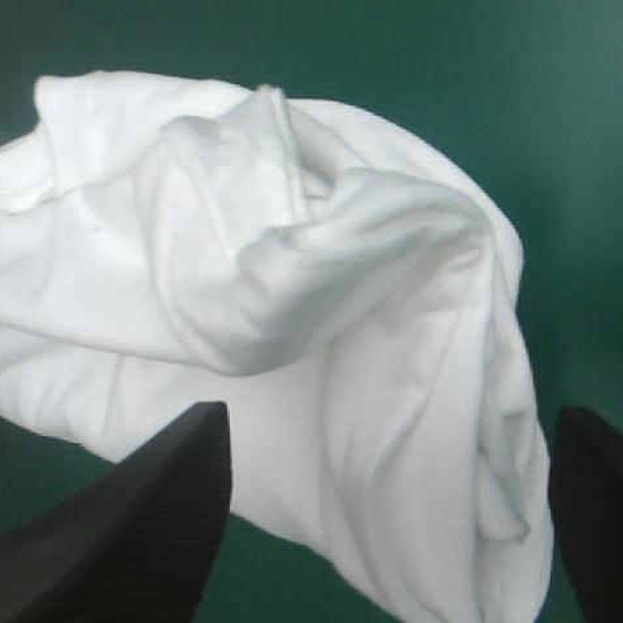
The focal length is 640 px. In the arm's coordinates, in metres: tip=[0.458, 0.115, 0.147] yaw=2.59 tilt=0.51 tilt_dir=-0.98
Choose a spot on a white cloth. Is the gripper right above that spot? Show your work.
White cloth: at (187, 240)
Where the gripper would land: (429, 417)
Gap right in the image ≈ -0.047 m
Gap up in the image ≈ 0.037 m
Image right, in the arm's axes = (cos(yaw), sin(yaw)) = (cos(2.59), sin(2.59)) = (-0.852, 0.524)
Image up, in the arm's axes = (-sin(yaw), cos(yaw)) = (-0.524, -0.852)
Move = gap right × image right + gap up × image up = -0.047 × (-0.852, 0.524) + 0.037 × (-0.524, -0.852) = (0.021, -0.056) m
Target = tip + move = (0.458, 0.115) + (0.021, -0.056) = (0.479, 0.059) m
Distance to move = √(0.021² + (-0.056)²) = 0.060 m
Lined up (within 0.02 m)? 0.060 ≥ 0.02, so no
